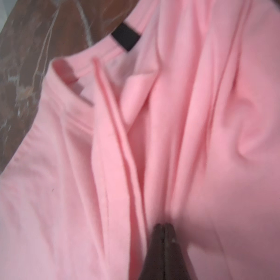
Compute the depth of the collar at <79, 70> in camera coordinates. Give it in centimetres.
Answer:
15.5
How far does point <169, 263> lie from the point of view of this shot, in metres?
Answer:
0.063
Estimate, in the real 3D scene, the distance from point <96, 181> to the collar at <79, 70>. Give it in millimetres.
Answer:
98
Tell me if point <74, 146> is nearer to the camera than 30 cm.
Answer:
yes
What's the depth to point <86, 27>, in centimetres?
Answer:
16.4
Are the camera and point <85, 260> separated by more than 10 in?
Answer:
no
